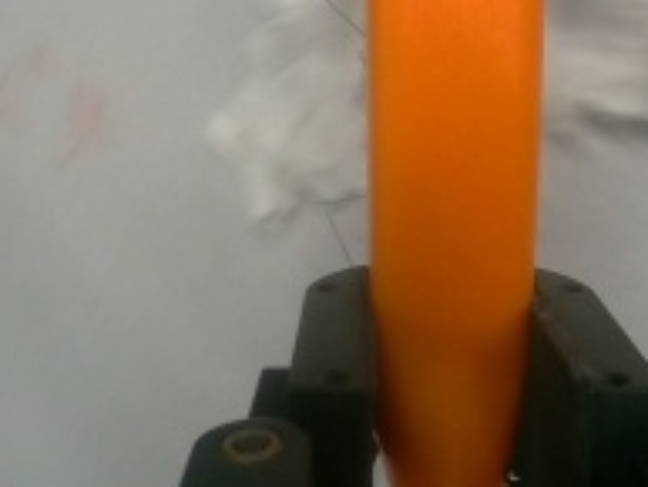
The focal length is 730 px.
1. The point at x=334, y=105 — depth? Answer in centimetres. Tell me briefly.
The distance between the lens and the point at x=334, y=105 is 22 centimetres.
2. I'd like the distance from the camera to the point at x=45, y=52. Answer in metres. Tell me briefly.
In this image, the depth of the point at x=45, y=52 is roughly 0.27 metres.
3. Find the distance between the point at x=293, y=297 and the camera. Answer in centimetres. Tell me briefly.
In this image, the depth of the point at x=293, y=297 is roughly 22 centimetres.
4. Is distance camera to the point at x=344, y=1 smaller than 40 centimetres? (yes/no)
yes
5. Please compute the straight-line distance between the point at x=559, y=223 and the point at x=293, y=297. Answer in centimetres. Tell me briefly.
The point at x=559, y=223 and the point at x=293, y=297 sit about 8 centimetres from each other.
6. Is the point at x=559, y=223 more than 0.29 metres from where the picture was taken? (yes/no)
no
